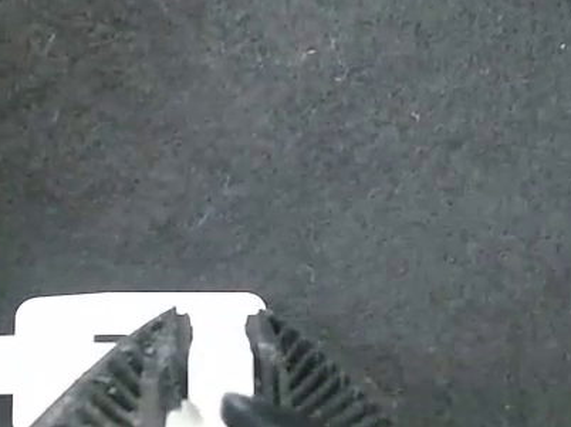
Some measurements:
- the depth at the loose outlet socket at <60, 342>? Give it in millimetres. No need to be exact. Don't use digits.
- One hundred twenty-nine millimetres.
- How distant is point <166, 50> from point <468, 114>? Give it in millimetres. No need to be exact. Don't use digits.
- Seventy-two millimetres.
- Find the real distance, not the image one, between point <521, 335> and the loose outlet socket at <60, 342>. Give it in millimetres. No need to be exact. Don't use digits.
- One hundred five millimetres.
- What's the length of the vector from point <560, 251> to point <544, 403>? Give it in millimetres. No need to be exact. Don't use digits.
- Thirty-six millimetres.
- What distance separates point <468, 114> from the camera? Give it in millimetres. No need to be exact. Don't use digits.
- One hundred fifty-eight millimetres.
